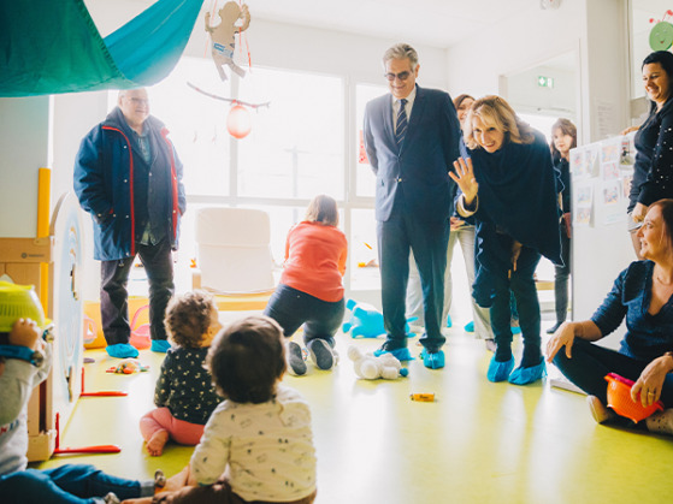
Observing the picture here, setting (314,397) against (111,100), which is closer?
(314,397)

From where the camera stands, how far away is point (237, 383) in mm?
921

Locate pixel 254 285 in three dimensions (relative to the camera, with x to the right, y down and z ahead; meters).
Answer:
(-0.58, 0.24, 3.75)

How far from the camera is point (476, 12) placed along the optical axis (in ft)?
14.4

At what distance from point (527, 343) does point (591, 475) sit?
0.98m

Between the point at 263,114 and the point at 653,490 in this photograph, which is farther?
the point at 263,114

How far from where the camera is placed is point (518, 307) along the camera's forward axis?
2.28 meters

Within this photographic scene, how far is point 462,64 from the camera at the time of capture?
16.4ft

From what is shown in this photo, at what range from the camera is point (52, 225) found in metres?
1.42

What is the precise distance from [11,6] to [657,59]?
2.26 m

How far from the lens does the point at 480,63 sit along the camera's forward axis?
4.78 meters

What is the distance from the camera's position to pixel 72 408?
1.81m

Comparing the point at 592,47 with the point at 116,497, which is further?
the point at 592,47

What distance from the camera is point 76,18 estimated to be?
4.58 feet

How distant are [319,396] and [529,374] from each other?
2.93 feet

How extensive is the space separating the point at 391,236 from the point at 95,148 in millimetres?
1550

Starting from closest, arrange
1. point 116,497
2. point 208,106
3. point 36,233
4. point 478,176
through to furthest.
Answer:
point 116,497, point 36,233, point 478,176, point 208,106

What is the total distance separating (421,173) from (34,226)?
64.0 inches

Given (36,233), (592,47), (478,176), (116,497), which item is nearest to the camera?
(116,497)

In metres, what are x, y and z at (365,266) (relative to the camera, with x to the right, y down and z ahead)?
(0.28, 0.14, 5.08)

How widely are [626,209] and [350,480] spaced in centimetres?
205

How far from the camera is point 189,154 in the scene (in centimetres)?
444

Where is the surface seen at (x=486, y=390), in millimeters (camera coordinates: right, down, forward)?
(604, 555, 2122)
